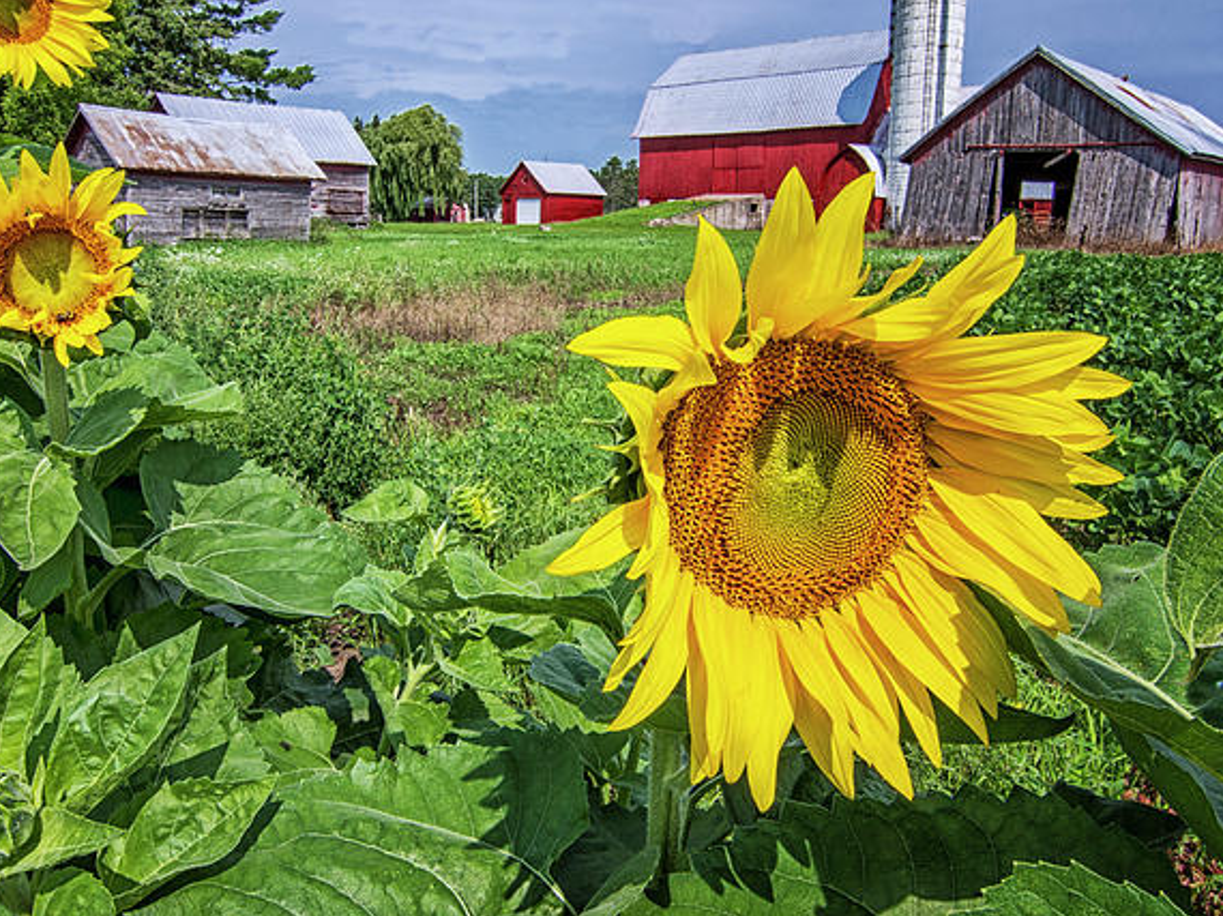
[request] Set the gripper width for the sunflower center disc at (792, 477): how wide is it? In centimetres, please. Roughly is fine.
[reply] Approx. 11 cm.
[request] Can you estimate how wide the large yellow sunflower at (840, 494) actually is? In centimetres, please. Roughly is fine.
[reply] Approx. 26 cm.
